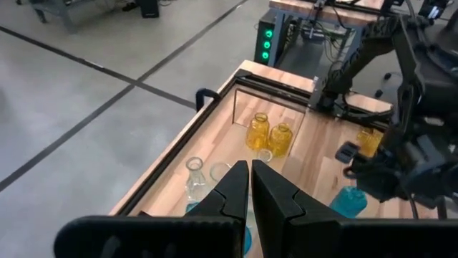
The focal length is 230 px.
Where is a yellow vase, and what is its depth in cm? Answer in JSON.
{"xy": [258, 128], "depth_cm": 62.3}
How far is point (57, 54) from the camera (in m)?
2.617
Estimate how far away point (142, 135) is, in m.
1.868
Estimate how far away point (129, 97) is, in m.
2.180
